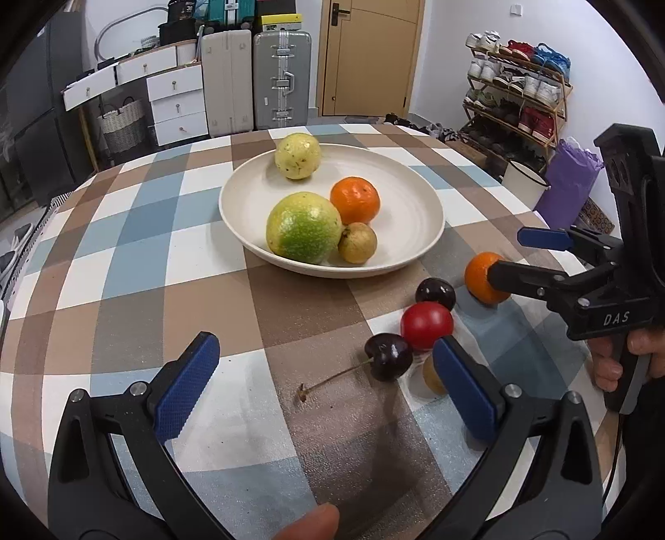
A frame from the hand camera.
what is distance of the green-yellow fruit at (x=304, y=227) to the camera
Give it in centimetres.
17.8 cm.
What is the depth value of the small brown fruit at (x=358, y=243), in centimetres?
20.1 cm.
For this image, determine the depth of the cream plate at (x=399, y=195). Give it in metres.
0.293 m.
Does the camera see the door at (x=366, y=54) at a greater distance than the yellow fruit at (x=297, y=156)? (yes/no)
Yes.
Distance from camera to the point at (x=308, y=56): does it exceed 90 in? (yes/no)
No.
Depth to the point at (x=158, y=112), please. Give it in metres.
1.274 m.
